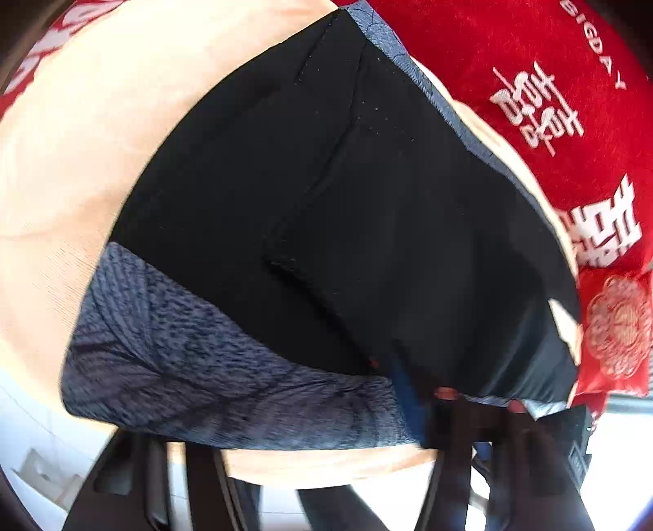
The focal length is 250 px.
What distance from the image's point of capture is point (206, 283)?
3.86 inches

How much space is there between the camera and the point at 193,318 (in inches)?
3.53

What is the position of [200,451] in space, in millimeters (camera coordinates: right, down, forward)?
(-46, 62, 66)

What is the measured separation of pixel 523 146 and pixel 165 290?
554 millimetres

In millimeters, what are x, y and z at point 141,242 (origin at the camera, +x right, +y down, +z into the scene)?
(-82, -15, 88)

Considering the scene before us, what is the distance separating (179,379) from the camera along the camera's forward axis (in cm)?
8.4

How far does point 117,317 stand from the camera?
0.250 ft

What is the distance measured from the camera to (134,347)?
0.079 meters

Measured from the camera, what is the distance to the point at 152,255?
89 mm

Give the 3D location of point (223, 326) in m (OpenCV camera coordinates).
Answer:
(-0.043, 0.020, 0.095)

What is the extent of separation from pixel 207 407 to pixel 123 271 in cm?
6.5

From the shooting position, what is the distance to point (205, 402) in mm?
81

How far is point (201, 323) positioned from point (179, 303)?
0.012 m

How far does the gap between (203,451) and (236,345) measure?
47 millimetres

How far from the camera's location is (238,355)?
97mm

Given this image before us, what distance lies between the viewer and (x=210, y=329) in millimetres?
93
